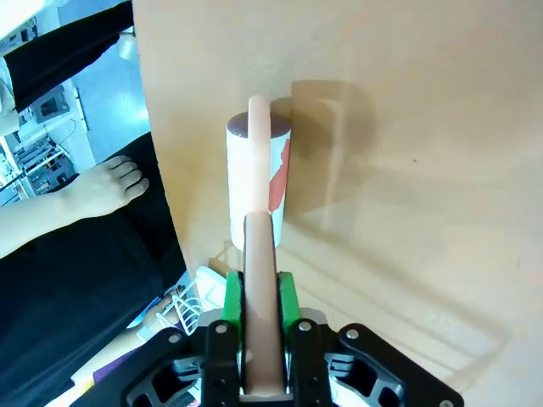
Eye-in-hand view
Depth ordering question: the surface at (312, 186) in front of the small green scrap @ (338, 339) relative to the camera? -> Not in the image
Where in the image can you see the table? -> (424, 170)
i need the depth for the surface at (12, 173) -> Roughly 252.0 cm
